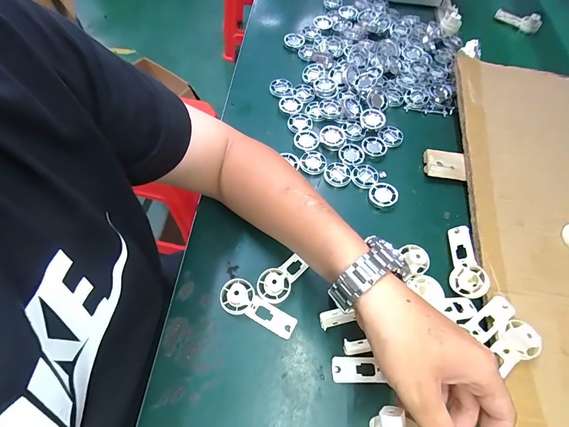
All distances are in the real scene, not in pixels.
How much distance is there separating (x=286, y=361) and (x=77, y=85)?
316mm

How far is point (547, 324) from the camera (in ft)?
1.172

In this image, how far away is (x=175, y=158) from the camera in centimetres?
29.5

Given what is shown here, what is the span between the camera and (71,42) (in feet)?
0.713

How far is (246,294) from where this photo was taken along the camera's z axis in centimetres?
35.4

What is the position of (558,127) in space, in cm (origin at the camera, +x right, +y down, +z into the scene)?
(44.5, -13.9, 49.3)

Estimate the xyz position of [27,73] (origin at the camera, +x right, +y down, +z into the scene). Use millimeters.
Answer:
(-159, -87, 188)

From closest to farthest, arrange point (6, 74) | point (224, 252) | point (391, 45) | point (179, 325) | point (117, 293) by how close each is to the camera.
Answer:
point (6, 74) → point (117, 293) → point (179, 325) → point (224, 252) → point (391, 45)

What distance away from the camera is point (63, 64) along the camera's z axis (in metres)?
0.209

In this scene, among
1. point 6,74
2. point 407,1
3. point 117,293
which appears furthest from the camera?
point 407,1

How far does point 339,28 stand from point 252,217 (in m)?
0.486

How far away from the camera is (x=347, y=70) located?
52.3 cm

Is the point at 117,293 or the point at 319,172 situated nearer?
the point at 117,293

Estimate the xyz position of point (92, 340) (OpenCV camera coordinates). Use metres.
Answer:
(-0.158, 0.104, 0.249)

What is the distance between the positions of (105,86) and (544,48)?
95.8 cm

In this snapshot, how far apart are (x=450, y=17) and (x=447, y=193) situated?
0.449 meters

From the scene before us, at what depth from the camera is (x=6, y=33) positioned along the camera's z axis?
181 millimetres

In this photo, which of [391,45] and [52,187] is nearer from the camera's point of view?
[52,187]

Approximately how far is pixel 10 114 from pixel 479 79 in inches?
24.35

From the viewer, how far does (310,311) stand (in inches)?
14.09

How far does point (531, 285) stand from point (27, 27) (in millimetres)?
548

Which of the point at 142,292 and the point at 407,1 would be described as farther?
the point at 407,1

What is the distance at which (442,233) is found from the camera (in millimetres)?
419
